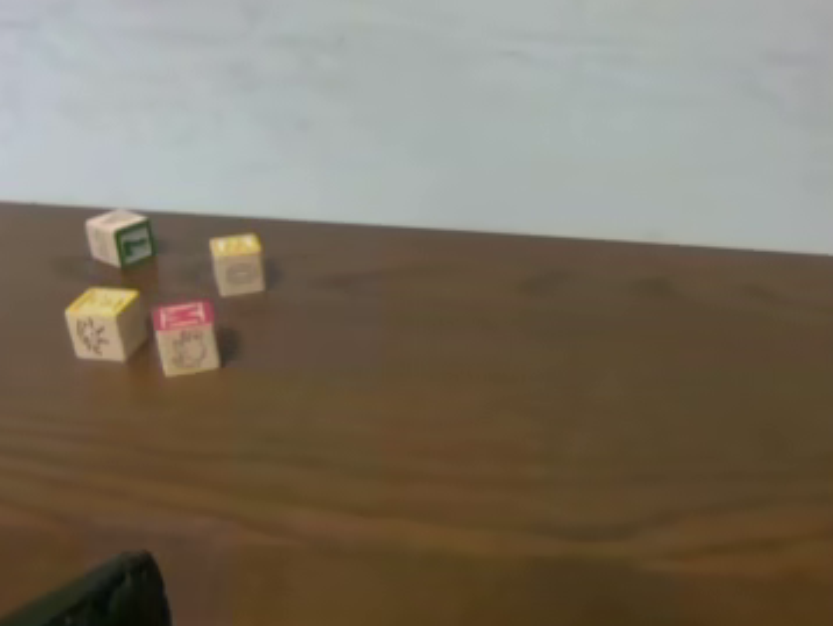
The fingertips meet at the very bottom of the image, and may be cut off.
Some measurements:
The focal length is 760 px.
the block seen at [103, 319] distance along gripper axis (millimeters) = 309
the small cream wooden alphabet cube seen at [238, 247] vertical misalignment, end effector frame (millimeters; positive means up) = -79
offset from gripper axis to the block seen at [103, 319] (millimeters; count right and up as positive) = [-235, -93]
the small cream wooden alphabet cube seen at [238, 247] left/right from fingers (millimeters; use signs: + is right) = -188
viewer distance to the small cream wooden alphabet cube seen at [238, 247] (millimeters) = 489
